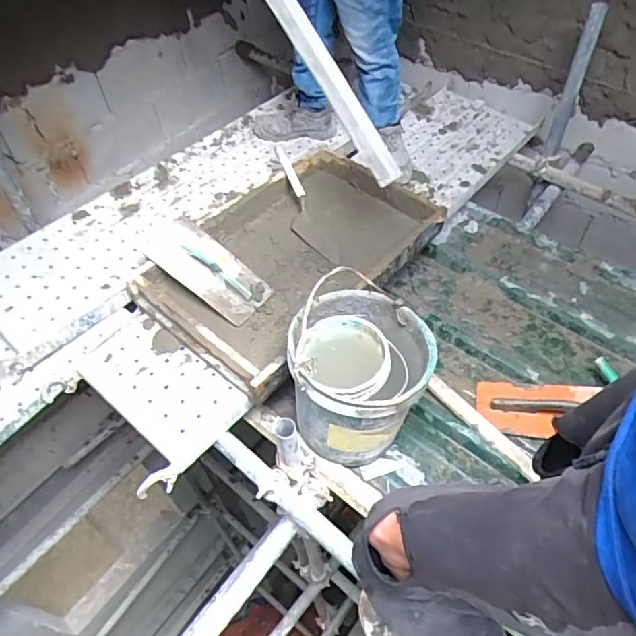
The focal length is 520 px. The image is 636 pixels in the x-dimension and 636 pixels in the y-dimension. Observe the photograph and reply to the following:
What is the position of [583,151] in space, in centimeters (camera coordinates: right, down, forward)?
(106.2, -66.8, 209.3)

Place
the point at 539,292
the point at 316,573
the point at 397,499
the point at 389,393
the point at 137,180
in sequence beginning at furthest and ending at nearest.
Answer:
the point at 316,573 > the point at 137,180 > the point at 539,292 > the point at 389,393 > the point at 397,499

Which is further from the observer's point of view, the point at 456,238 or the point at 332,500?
the point at 456,238

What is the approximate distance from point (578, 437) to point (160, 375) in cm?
97.0

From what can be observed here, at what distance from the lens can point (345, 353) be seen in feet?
4.04

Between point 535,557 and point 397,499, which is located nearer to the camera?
point 535,557

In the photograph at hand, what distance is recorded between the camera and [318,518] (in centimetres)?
118.5

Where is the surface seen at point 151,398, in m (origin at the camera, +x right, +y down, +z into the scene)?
(-0.407, 0.197, 1.281)

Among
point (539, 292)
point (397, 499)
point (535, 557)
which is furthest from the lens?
point (539, 292)

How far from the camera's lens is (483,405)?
1.37 m

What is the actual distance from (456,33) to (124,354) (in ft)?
6.03

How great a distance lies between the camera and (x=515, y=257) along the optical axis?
67.35 inches

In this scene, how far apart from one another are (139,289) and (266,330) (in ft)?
1.17

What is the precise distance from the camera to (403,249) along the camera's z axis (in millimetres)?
1458

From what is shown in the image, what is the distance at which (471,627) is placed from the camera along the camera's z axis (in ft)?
2.40

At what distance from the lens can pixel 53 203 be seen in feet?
7.04

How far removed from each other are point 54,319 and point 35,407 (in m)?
0.24

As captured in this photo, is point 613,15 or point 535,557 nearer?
point 535,557

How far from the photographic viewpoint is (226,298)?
139.2 centimetres

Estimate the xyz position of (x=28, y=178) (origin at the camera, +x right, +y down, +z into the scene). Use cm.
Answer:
(-112.9, -54.3, 203.9)

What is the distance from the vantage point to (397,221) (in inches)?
63.28

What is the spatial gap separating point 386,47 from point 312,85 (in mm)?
301

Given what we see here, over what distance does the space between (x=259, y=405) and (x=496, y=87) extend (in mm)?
1698
